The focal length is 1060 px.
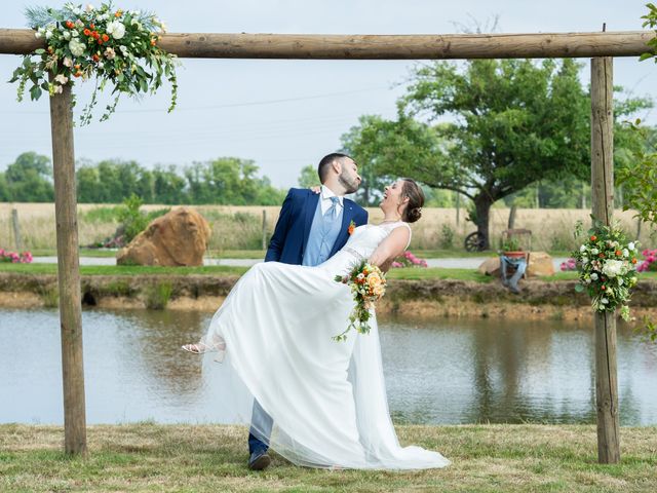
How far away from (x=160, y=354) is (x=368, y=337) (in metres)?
8.40

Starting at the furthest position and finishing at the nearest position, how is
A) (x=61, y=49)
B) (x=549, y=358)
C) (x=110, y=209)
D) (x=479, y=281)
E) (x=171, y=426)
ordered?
1. (x=110, y=209)
2. (x=479, y=281)
3. (x=549, y=358)
4. (x=171, y=426)
5. (x=61, y=49)

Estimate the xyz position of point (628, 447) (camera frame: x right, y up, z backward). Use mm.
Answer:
(2237, -1495, -7922)

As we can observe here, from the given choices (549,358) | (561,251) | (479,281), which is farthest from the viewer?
(561,251)

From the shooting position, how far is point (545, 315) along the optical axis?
1923 centimetres

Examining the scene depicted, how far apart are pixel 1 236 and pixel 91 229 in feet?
10.1

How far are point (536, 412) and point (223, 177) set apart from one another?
55060mm

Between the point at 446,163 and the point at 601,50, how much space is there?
2752cm

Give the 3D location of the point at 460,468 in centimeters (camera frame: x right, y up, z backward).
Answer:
(88, -149, -712)

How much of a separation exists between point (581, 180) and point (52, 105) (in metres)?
29.7

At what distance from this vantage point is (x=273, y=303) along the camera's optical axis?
23.1 ft

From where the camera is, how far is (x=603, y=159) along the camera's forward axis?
735 centimetres

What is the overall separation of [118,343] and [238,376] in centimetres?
964

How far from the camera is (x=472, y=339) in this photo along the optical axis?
1695 centimetres

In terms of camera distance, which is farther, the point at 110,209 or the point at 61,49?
the point at 110,209

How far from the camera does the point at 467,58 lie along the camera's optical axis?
7.57m

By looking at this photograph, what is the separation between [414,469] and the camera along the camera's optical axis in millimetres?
7051

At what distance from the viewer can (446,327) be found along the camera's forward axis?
18125 mm

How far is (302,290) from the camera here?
7043 millimetres

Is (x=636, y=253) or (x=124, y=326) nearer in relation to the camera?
(x=636, y=253)

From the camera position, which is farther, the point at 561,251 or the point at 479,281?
the point at 561,251

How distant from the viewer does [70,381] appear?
7250mm

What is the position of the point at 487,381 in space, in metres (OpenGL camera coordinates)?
(2.02, -1.72, -13.55)
